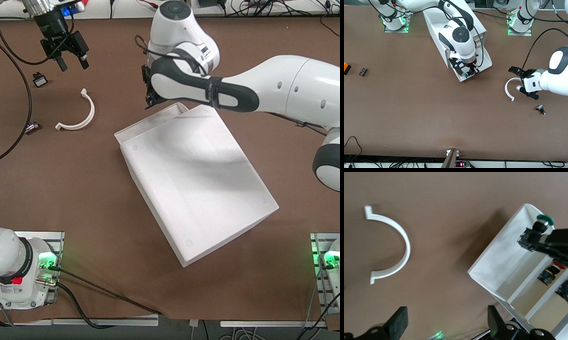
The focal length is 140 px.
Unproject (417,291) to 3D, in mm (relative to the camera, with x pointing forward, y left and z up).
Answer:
(451, 131, -112)

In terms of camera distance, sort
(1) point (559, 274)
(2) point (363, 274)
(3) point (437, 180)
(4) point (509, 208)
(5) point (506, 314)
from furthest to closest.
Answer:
(5) point (506, 314), (4) point (509, 208), (1) point (559, 274), (2) point (363, 274), (3) point (437, 180)

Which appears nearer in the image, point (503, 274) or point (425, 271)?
point (425, 271)

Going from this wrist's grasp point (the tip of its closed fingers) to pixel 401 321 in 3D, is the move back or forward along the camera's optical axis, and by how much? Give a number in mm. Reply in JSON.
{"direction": "back", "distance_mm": 32}

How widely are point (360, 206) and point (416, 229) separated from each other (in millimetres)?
129

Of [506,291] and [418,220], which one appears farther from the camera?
[506,291]

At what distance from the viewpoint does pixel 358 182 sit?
0.27 metres

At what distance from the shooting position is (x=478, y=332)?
75.6 centimetres

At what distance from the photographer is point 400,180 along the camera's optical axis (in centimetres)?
29.9

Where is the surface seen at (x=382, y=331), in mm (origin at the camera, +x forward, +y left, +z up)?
(102, 57, -56)

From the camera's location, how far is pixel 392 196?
0.31m

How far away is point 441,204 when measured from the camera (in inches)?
14.13

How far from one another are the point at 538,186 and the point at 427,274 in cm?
48.5

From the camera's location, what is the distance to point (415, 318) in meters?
0.50

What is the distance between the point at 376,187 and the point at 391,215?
0.203ft

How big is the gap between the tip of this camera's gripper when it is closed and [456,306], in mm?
431

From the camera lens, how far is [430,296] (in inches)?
19.06

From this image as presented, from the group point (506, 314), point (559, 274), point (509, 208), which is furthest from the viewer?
point (506, 314)

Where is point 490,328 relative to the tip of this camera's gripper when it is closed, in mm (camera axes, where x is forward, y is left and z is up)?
(-29, -44, -9)

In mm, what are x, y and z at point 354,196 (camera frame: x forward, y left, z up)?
(278, 213, 126)

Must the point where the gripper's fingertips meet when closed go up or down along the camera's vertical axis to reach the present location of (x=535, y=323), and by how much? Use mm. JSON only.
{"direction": "down", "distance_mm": 115}

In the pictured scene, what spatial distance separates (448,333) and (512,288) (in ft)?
1.28

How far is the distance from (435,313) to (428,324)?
0.06m

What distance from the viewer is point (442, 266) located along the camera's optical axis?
44.9 cm

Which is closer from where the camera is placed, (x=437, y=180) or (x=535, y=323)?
(x=437, y=180)

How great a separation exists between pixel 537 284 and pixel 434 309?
37.3 cm

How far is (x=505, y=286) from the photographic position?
463mm
